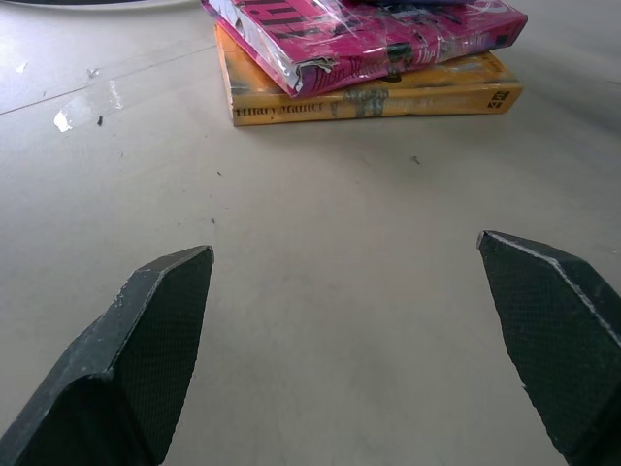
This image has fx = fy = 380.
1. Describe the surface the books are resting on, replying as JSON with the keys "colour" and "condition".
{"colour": "pale grey", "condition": "scuffed, with small dark specks"}
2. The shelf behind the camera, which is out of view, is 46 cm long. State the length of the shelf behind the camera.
46 cm
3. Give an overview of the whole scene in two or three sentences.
Two dark gripper fingers with worn edges frame the lower part of the view, with nothing held between them. Beyond them, a pink book with a shiny cover lies on top of an orange-yellow one, and part of something dark blue rests on top. The pale surface beneath is marked with small specks and scuffs.
4. Find which of the spot at <29, 155> and the spot at <469, 82> lies farther from the camera.
The spot at <469, 82>
5. What's the z-distance of the pink book at <368, 34> from the camera? Round it.
Approximately 26 centimetres
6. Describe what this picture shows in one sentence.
A gripper's two dark, textured fingers reach over a pale surface toward a small stack of books.
7. What's the distance to the spot at <412, 26> from the camera position? Round it.
Approximately 28 centimetres
8. Distance, the spot at <29, 155> to the pink book at <368, 34>? Round it.
Approximately 22 centimetres
